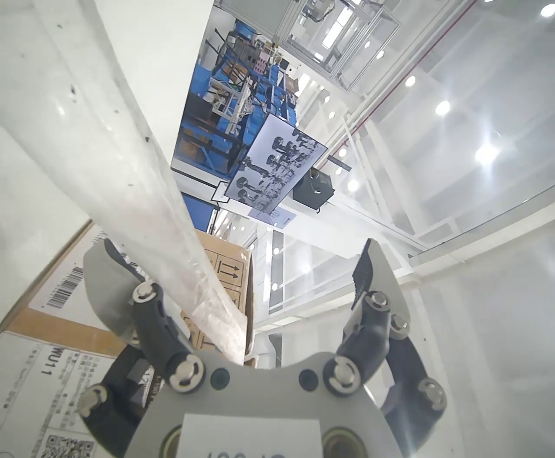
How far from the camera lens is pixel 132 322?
0.270 feet

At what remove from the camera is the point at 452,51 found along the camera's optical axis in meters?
3.38

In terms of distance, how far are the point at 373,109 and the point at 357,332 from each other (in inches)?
247.37

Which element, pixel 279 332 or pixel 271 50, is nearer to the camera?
pixel 271 50

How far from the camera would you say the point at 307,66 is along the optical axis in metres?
4.58

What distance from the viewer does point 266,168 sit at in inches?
109.05

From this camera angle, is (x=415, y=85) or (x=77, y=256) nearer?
(x=77, y=256)

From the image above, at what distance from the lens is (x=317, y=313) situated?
5.25 metres

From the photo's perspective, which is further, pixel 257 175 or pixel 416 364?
pixel 257 175

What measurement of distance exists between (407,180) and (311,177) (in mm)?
2237

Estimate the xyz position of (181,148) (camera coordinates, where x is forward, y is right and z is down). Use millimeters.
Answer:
(3166, -1288, -1309)

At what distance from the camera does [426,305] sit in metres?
3.94

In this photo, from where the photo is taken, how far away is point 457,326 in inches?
132.92

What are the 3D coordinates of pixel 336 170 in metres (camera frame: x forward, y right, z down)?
(4.900, 1.687, -1.478)

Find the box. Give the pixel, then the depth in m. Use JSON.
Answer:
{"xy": [51, 276], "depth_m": 0.139}

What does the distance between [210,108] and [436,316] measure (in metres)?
5.06

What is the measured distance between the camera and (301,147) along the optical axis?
2501 millimetres

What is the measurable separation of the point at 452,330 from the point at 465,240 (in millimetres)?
1587
